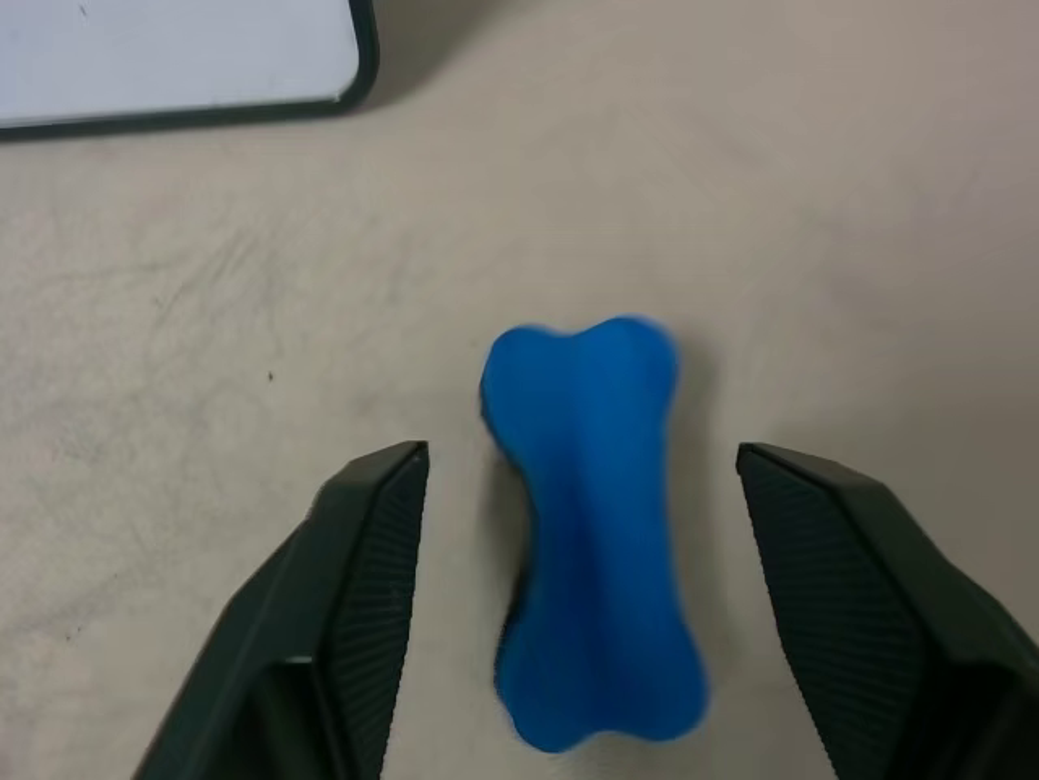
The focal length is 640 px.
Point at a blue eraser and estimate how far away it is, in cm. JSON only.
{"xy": [596, 654], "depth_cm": 9.5}
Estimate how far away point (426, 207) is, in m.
0.14
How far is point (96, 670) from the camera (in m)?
0.11
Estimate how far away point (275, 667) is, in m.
0.06
